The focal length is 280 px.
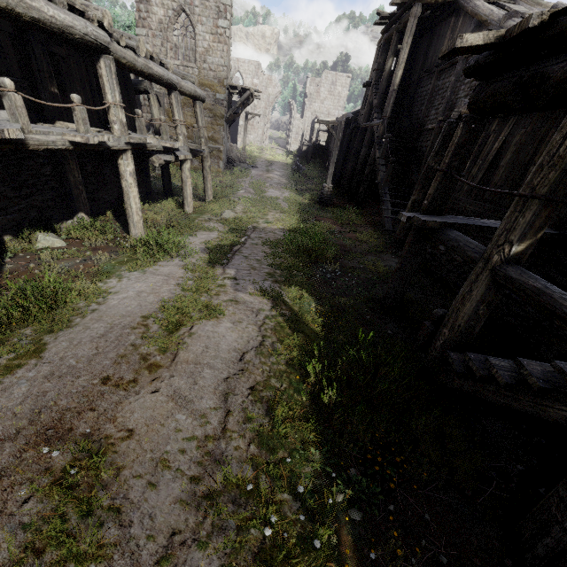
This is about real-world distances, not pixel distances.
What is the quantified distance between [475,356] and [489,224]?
2778 millimetres

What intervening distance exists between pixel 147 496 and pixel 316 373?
2.60 meters

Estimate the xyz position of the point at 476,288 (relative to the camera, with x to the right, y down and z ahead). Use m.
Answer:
(2.63, 0.07, 3.87)

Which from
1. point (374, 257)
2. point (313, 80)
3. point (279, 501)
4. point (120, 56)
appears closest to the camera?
point (279, 501)

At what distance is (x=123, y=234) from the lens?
9.15 meters

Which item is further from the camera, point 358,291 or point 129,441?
point 358,291

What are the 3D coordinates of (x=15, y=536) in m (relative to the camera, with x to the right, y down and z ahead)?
(-2.08, 1.96, 2.20)

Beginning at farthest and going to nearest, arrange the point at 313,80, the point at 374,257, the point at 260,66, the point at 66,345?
the point at 313,80 → the point at 260,66 → the point at 374,257 → the point at 66,345

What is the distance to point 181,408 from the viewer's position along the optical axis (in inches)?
133

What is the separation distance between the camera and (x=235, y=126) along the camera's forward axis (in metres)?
43.0

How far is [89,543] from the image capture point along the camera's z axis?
2.19 m

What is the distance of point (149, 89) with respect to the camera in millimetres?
13070

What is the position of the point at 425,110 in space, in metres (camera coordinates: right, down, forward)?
(7.96, -9.70, 15.88)

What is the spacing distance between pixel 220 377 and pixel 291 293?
10.2 ft

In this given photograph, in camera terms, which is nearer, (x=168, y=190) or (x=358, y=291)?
(x=358, y=291)

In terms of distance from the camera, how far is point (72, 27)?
19.6ft

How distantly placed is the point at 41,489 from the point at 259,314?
3594 millimetres

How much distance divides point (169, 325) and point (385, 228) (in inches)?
454

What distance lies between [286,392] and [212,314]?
210 centimetres

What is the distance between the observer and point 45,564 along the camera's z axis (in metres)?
2.08

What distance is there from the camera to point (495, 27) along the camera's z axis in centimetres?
1064

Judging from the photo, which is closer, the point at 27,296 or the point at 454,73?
the point at 27,296

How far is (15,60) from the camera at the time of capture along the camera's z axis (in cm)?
689
